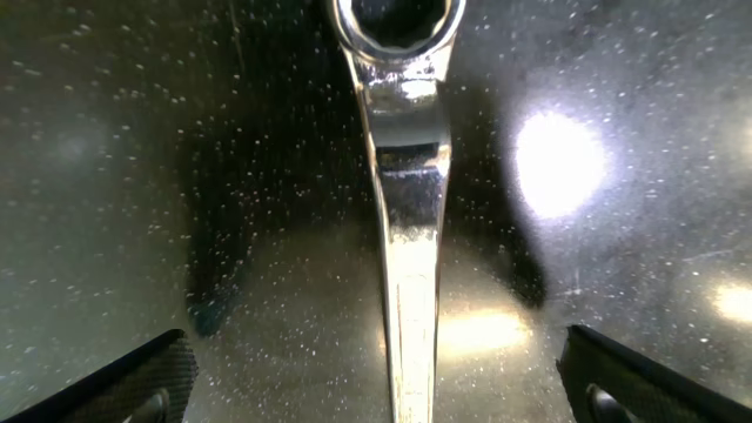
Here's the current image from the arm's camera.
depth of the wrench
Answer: Roughly 72 mm
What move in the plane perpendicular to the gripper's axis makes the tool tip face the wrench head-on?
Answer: 5 mm to the right, then 66 mm up
